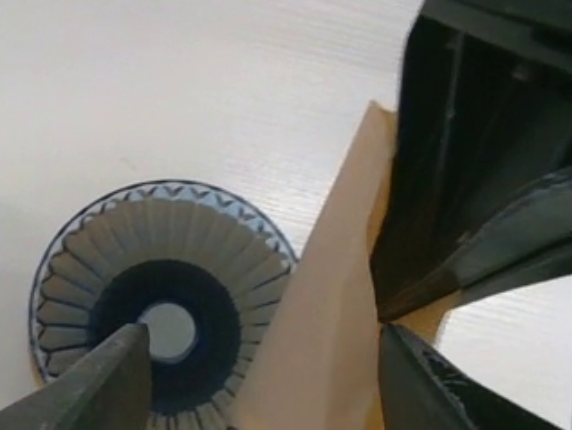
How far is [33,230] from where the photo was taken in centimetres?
41.5

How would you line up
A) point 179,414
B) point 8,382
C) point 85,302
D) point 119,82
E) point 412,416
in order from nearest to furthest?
1. point 412,416
2. point 85,302
3. point 179,414
4. point 8,382
5. point 119,82

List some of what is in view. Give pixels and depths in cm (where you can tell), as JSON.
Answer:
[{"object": "blue ribbed dripper", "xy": [89, 291], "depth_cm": 26.5}, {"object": "light-brown paper coffee filter", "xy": [320, 396]}]

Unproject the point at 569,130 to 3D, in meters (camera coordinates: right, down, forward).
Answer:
(0.050, -0.015, 0.126)

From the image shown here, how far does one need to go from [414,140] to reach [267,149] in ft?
0.93

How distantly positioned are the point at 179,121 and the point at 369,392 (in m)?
0.31

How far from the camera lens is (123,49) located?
0.46 meters

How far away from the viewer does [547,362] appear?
46.2 cm

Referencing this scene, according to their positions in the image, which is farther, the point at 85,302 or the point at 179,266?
the point at 179,266

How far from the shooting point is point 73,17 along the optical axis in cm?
45.6

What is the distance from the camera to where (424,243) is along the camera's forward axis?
6.79 inches

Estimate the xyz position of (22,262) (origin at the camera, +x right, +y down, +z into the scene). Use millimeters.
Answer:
(-155, 28, 409)

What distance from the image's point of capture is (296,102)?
47.2cm

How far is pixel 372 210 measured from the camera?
185 mm

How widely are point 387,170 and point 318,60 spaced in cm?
31.2

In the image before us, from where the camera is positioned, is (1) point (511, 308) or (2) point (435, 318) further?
(1) point (511, 308)

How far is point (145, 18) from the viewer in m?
0.47

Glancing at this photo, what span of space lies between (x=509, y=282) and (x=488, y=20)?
60mm
